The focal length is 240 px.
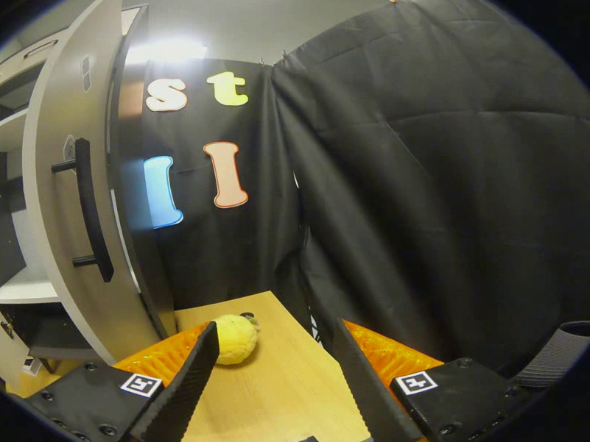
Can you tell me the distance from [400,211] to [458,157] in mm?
257

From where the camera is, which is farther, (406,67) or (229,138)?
(229,138)

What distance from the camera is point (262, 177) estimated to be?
101.3 cm

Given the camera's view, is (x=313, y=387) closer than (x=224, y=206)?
Yes

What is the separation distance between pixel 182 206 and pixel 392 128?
0.773 m

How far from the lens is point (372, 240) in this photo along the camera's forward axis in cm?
74.6

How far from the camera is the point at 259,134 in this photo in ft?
3.387

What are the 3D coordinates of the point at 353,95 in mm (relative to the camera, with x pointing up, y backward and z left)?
(507, -714, -221)

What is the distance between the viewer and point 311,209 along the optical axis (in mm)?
963

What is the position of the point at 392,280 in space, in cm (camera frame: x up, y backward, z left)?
(-21.3, -68.3, -31.7)

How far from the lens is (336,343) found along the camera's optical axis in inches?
5.24

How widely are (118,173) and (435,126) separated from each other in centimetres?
74.0

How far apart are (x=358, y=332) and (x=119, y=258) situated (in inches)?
14.32

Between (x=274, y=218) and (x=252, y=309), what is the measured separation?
45.6 cm

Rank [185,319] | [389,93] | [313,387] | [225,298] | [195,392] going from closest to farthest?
1. [195,392]
2. [313,387]
3. [389,93]
4. [185,319]
5. [225,298]

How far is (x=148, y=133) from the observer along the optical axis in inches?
27.34

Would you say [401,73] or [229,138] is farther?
[229,138]

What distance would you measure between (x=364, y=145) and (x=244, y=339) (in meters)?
0.772

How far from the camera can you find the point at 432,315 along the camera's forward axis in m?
0.572

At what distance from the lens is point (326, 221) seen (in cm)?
88.3

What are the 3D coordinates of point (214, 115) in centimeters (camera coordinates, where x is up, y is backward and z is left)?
(53.3, -89.8, 34.4)

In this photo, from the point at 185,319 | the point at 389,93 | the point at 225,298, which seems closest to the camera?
the point at 389,93

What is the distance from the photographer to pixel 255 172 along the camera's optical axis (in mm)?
996
